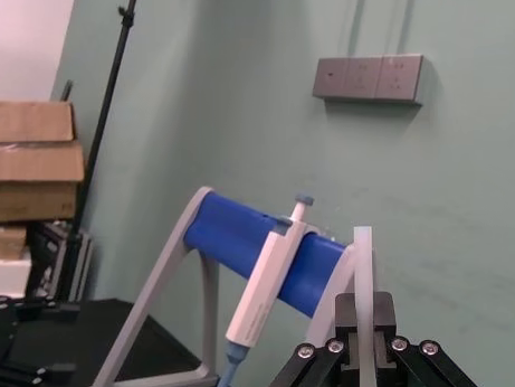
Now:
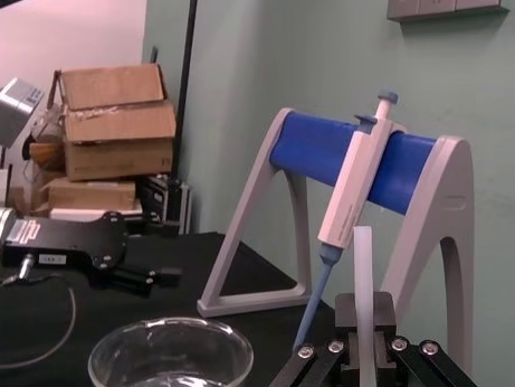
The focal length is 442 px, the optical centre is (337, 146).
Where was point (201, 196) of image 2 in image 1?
[103, 247]
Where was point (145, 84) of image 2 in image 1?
[53, 123]
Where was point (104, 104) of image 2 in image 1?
[1, 141]
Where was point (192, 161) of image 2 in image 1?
[97, 209]
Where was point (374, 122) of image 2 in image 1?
[289, 224]
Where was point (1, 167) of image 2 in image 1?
out of view
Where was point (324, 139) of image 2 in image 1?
[240, 227]
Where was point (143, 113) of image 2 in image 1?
[47, 154]
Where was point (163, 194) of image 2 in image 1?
[59, 243]
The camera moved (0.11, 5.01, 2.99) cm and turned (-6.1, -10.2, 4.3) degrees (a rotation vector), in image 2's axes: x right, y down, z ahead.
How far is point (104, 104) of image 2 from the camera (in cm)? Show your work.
In image 1: (1, 141)
Lens distortion: small
With the camera's turn undone = (1, 141) rotated by (6.1, 10.2, -4.3) degrees = (109, 117)
Parallax in y = 117 - 104 = 13 px
Pixels from centre = 117 - 146 = -29 px
Depth = (focal length * move down - pixels from centre * move ahead) / parallax = (442 * 5.01 - (-29) * 2.99) / 13 = (2214.42 - (-86.71)) / 13 = 2301.13 / 13 = 177.0 cm
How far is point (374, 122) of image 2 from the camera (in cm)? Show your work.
In image 1: (289, 224)
Lens distortion: small
With the camera's turn undone = (289, 224) rotated by (6.1, 10.2, -4.3) degrees = (372, 176)
Parallax in y = 176 - 122 = 54 px
Pixels from centre = 176 - 146 = 30 px
Depth = (focal length * move down - pixels from centre * move ahead) / parallax = (442 * 5.01 - 30 * 2.99) / 54 = (2214.42 - 89.7) / 54 = 2124.72 / 54 = 39.3 cm
